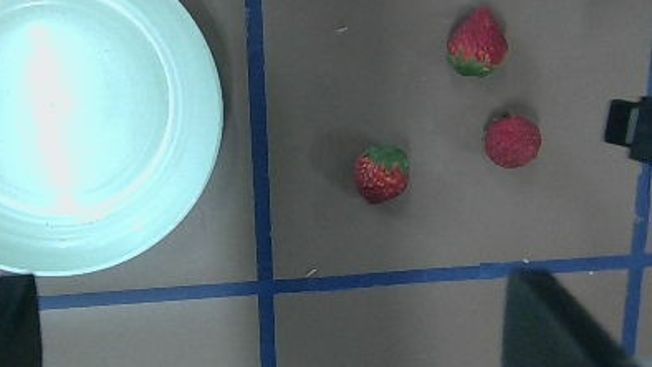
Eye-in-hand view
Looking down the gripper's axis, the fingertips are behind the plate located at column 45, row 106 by 28.9cm.
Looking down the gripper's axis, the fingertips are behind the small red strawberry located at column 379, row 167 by 28.5cm.
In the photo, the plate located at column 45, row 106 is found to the left of the gripper.
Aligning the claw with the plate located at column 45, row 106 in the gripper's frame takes 11.7cm left and 2.5cm down.
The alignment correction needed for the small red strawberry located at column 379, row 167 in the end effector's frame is 7.7cm right and 6.0cm down.
